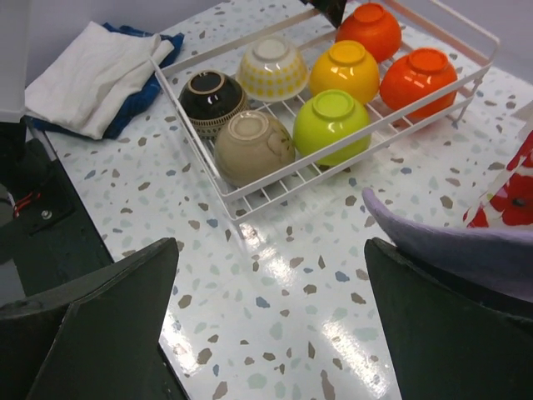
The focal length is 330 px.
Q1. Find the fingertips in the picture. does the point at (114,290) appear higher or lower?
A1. Lower.

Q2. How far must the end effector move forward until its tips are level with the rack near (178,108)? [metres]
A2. Approx. 0.298 meters.

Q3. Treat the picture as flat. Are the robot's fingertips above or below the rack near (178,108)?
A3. Below.

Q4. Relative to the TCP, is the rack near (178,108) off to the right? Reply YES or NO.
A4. NO.

